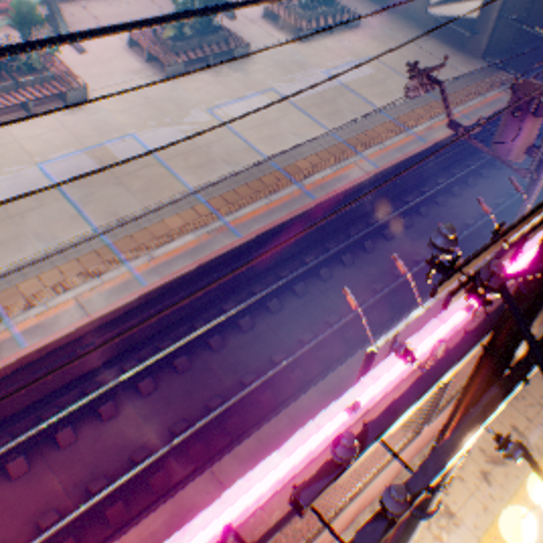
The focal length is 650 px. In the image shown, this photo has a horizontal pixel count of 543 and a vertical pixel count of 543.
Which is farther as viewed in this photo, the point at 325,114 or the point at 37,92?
the point at 325,114

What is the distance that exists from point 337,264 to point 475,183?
24.7ft

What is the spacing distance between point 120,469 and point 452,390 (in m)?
9.95

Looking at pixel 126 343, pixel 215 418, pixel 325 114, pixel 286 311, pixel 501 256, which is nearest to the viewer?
pixel 501 256

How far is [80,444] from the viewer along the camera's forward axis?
1563 centimetres

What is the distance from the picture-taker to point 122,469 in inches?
606

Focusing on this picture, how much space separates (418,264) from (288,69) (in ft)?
32.9

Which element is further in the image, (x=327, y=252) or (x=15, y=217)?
(x=327, y=252)

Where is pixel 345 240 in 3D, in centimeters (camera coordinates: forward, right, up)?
(2097, 243, 112)

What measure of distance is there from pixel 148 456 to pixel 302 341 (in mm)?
4800

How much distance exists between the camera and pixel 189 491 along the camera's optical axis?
13949 millimetres

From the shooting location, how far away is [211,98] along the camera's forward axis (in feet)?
75.9

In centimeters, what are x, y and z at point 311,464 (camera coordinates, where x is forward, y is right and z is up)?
(670, 42, -175)

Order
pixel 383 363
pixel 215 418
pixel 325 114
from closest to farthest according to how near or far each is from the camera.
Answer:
pixel 383 363
pixel 215 418
pixel 325 114

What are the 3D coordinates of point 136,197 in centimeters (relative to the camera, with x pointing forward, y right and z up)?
(1913, -380, 227)

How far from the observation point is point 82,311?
53.7 feet

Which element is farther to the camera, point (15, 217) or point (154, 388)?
point (15, 217)

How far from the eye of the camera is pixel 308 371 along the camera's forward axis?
17542 mm

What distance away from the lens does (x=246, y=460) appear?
47.5 ft

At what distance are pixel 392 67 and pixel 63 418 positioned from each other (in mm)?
18892

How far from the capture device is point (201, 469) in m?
15.3

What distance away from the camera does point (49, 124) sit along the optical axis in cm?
2080

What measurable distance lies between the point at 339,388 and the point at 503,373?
39.9ft
